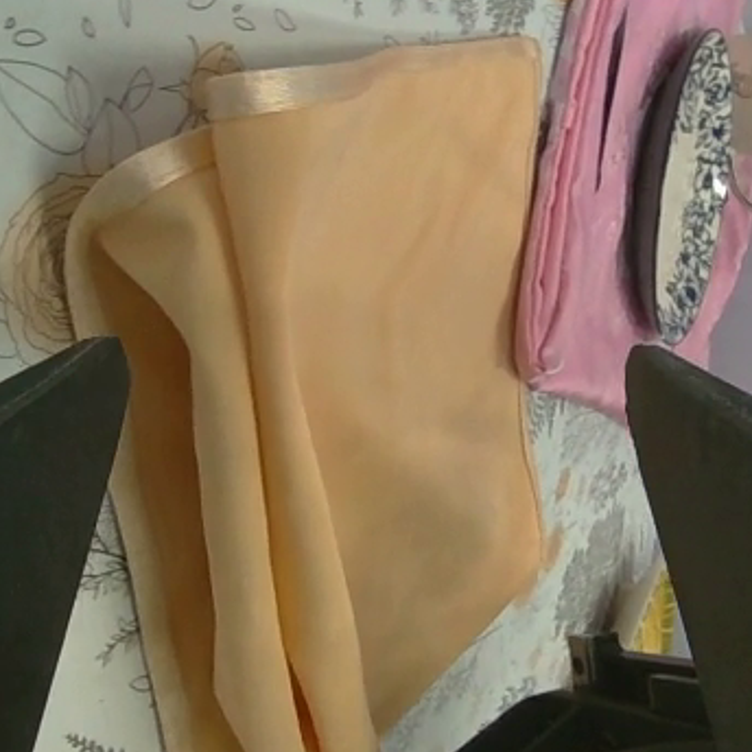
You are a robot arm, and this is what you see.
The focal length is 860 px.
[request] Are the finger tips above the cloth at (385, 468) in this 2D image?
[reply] Yes.
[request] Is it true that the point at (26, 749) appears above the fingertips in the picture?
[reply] No.
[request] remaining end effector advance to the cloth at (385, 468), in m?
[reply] Around 0.056 m forward.
